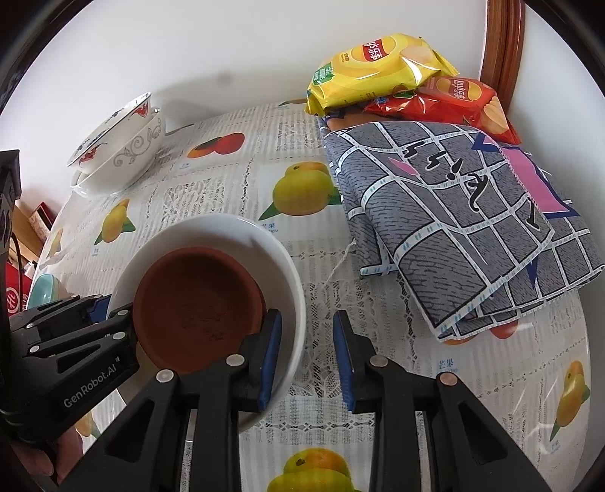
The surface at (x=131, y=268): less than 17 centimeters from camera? Yep
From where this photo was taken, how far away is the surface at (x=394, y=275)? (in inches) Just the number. 6.2
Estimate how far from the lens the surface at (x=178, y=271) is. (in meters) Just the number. 0.116
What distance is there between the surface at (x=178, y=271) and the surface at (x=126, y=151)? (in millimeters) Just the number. 236
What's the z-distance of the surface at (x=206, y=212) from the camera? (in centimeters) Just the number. 21.0
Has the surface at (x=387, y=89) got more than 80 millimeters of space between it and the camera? Yep
